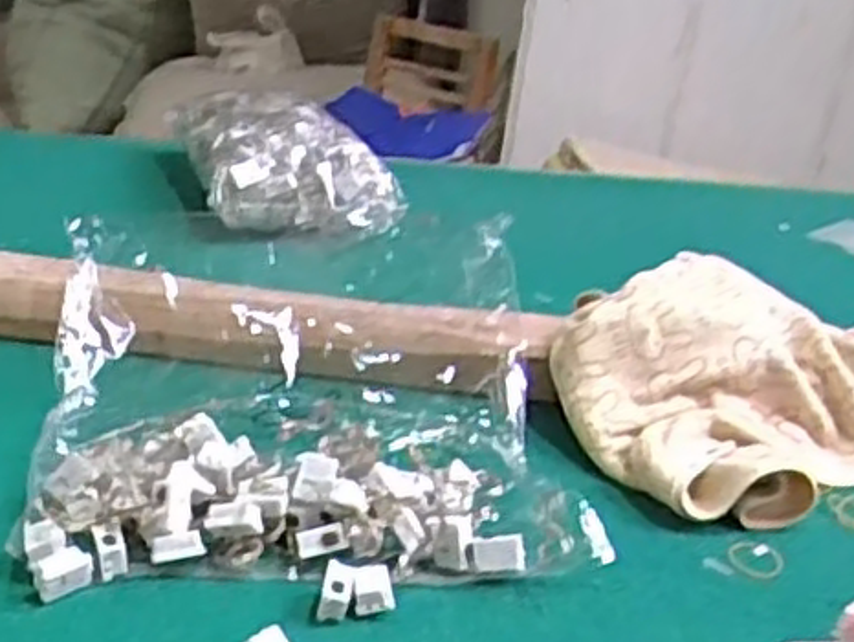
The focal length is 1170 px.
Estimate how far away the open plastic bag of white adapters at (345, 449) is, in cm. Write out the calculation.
Opposite edges: (7, 546), (610, 538)
Real size ≈ 38.7 cm
Size in pixels = √((610 - 7)² + (546 - 538)²) = 603 px
Depth = focal length · real size / size in pixels = 1170 · 38.7 / 603 = 75.1 cm
